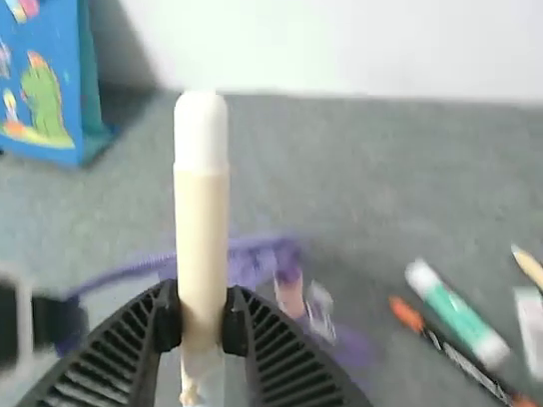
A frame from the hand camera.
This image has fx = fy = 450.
The width of the green-and-white glue stick near (486, 344) is 2.0 cm.
The camera is separated from the green-and-white glue stick near (486, 344) by 30.8 cm.
